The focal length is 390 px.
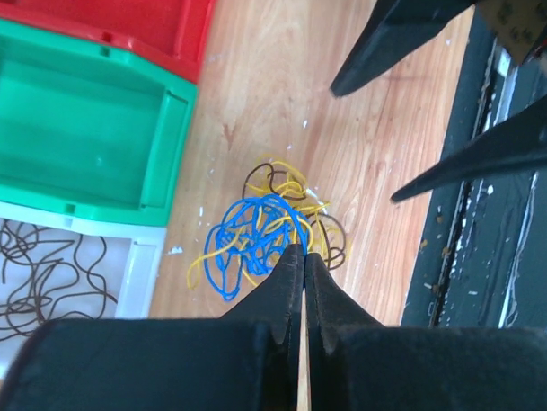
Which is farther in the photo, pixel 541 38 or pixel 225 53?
pixel 225 53

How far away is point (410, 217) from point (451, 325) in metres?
0.117

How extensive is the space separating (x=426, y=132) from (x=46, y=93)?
349 mm

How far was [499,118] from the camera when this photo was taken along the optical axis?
371mm

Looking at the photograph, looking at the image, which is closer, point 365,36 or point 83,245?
point 365,36

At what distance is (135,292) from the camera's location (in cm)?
32.3

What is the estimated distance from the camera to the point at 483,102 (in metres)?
0.374

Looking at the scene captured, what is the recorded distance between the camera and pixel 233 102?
0.362m

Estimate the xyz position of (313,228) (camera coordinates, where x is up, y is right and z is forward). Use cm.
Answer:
(-2.2, 3.8, 36.6)

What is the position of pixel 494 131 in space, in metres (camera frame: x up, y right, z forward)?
(0.026, 0.078, 0.130)

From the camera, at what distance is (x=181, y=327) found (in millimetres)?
35

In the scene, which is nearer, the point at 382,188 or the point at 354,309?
the point at 354,309

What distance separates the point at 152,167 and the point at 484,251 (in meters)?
0.323

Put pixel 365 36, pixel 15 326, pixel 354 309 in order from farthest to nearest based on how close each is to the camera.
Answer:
pixel 15 326, pixel 365 36, pixel 354 309

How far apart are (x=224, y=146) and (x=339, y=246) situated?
143 millimetres

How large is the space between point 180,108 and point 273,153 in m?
0.091

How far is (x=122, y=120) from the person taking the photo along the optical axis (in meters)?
0.357

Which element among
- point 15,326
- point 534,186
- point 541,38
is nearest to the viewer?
point 541,38

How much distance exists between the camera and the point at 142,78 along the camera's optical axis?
0.306m

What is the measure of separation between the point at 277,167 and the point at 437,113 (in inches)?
6.57

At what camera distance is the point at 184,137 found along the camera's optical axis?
33.2 centimetres

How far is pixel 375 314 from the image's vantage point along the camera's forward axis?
1.217 feet

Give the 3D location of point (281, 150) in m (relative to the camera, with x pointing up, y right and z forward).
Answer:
(0.051, 0.008, 0.364)
